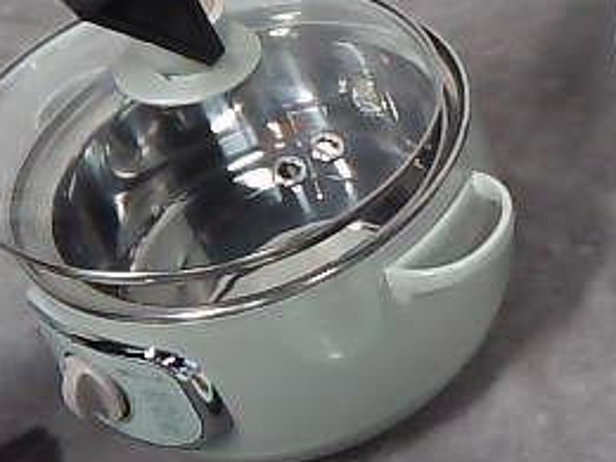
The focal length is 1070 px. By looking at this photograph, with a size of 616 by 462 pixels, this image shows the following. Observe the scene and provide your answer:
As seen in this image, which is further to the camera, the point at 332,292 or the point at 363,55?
the point at 363,55

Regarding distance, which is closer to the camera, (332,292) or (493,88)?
(332,292)

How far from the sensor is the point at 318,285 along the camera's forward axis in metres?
0.470

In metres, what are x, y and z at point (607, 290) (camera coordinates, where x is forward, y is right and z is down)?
(0.586, 0.167, 0.034)

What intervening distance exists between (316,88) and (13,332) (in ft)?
0.834

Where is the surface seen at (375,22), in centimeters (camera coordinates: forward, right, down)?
(58.2, 3.6, -11.4)

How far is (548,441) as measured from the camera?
53.1 cm

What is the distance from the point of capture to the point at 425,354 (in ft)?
1.685

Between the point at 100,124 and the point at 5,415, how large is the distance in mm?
182

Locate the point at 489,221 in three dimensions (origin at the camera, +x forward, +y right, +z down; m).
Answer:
(0.502, 0.086, -0.004)

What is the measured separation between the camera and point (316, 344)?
0.486m

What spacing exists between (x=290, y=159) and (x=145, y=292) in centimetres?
15.9

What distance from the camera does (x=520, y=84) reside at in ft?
2.416

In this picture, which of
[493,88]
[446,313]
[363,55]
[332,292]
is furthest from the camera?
[493,88]

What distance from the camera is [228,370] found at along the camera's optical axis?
1.607 ft

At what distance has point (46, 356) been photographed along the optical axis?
2.234ft

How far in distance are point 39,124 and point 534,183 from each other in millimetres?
292

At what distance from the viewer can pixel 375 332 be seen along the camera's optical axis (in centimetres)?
49.2

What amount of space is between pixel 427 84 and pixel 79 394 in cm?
22.6

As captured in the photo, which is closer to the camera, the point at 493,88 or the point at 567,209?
the point at 567,209

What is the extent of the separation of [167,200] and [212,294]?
0.500 ft

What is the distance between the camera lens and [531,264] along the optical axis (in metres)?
0.616

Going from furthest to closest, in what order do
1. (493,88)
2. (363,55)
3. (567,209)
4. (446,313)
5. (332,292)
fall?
(493,88) > (567,209) > (363,55) > (446,313) > (332,292)
